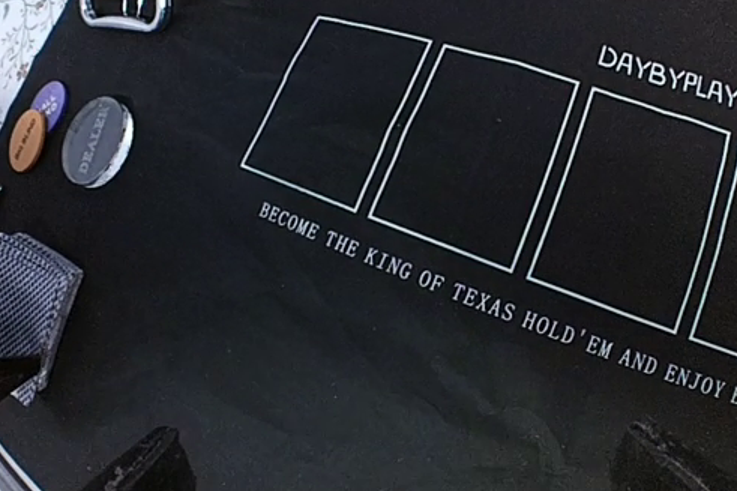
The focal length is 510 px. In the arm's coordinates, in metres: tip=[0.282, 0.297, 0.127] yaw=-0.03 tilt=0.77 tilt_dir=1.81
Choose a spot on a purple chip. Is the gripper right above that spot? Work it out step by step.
Purple chip: at (51, 98)
Going straight down, the gripper lands at: (470, 399)
Error right in the image ~ -0.295 m
Error up in the image ~ 0.192 m
Image right, in the arm's axes = (cos(yaw), sin(yaw)) = (cos(-0.03), sin(-0.03)) = (1.000, -0.030)
Image up, in the arm's axes = (-sin(yaw), cos(yaw)) = (0.030, 1.000)
Move = error right * image right + error up * image up = -0.295 * (1.000, -0.030) + 0.192 * (0.030, 1.000) = (-0.289, 0.201) m
Target = tip + move = (0.282, 0.297) + (-0.289, 0.201) = (-0.007, 0.498) m
Length of the move = sqrt((-0.289)**2 + 0.201**2) = 0.352 m
Lined up (within 0.02 m)? 0.352 >= 0.02, so no
